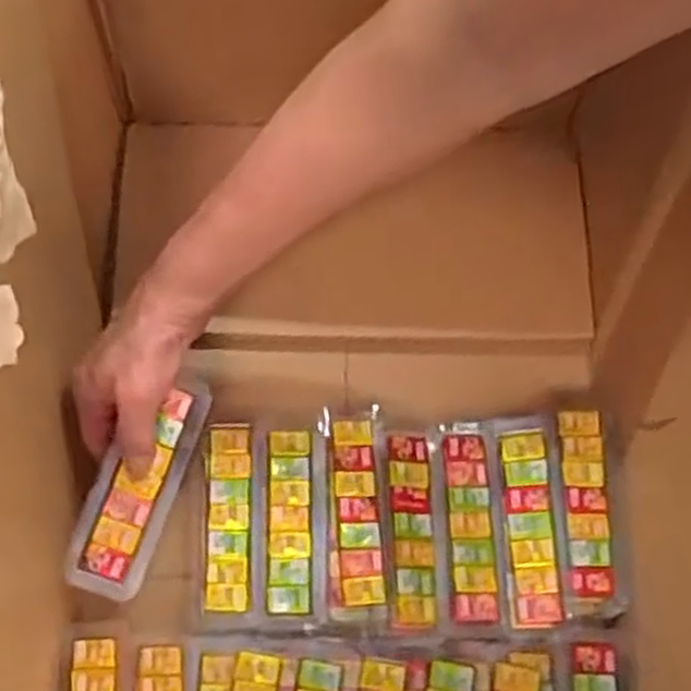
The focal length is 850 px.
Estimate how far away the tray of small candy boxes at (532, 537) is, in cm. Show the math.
Endpoints: (519, 420), (538, 631)
Real span ≈ 13.3 cm
Span in pixels = √((538 - 519)² + (631 - 420)²) = 212 px
Depth = focal length × real span / span in pixels = 850 × 13.3 / 212 = 53.3 cm
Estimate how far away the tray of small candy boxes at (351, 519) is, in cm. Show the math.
Endpoints: (354, 413), (356, 627)
Real span ≈ 13.7 cm
Span in pixels = √((356 - 354)² + (627 - 413)²) = 214 px
Depth = focal length × real span / span in pixels = 850 × 13.7 / 214 = 54.4 cm
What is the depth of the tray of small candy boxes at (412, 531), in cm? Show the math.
Endpoints: (409, 432), (416, 634)
Real span ≈ 12.8 cm
Span in pixels = √((416 - 409)² + (634 - 432)²) = 202 px
Depth = focal length × real span / span in pixels = 850 × 12.8 / 202 = 53.9 cm
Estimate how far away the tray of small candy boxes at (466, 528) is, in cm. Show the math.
Endpoints: (463, 423), (477, 631)
Real span ≈ 13.3 cm
Span in pixels = √((477 - 463)² + (631 - 423)²) = 208 px
Depth = focal length × real span / span in pixels = 850 × 13.3 / 208 = 54.4 cm
